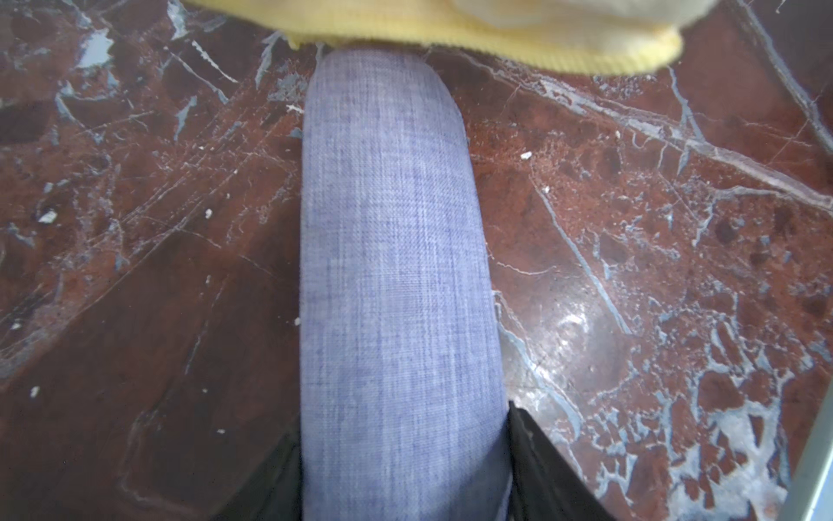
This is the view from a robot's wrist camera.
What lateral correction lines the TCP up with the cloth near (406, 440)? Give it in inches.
left by 0.1

